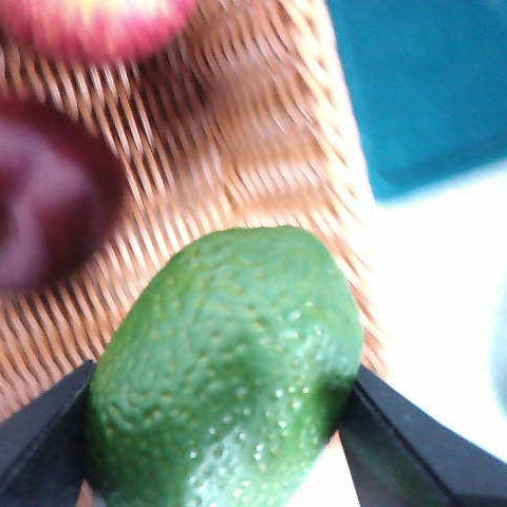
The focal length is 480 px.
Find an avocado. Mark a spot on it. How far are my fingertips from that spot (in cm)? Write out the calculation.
Where the fingertips would meet: at (220, 369), depth ≈ 12.3 cm
Avocado: at (225, 370), depth ≈ 8.2 cm
Ahead = object depth - fingertip depth = 8.2 - 12.3 = -4.1 cm
Right of the fingertips ≈ 0.0 cm
Down from the fingertips ≈ -1.0 cm
Total distance = sqrt(ahead^2 + right^2 + down^2) = sqrt((-4.1)^2 + 0.0^2 + (-1.0)^2) = 4.2 cm
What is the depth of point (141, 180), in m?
0.202
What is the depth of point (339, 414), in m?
0.101
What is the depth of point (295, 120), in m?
0.162
